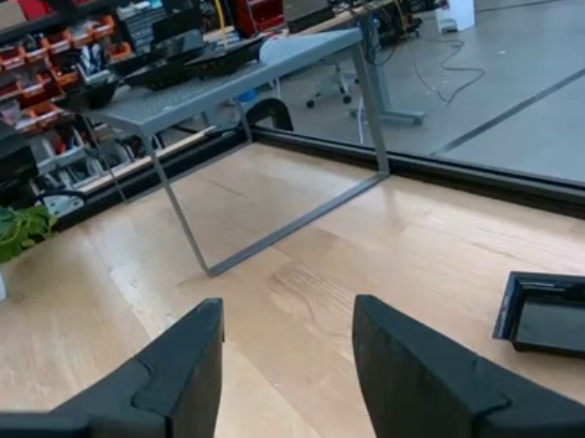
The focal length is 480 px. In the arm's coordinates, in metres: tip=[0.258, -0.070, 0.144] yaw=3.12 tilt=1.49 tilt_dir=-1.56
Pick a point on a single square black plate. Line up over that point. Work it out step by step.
Single square black plate: pixel (566, 317)
Spot straight below the gripper: below the picture
Offset right in the picture ≈ 0.133 m
Offset up in the picture ≈ 0.130 m
Picture right, in the arm's axes = (cos(yaw), sin(yaw)) = (cos(3.12), sin(3.12)) = (-1.000, 0.022)
Picture up, in the arm's axes = (-sin(yaw), cos(yaw)) = (-0.022, -1.000)
Move = offset right * picture right + offset up * picture up = 0.133 * (-1.000, 0.022) + 0.130 * (-0.022, -1.000) = (-0.136, -0.127) m
Target = tip + move = (0.258, -0.070) + (-0.136, -0.127) = (0.122, -0.197) m
Distance to move = sqrt((-0.136)^2 + (-0.127)^2) = 0.186 m
Lined up before the move (within 0.02 m)? 0.186 >= 0.02, so no
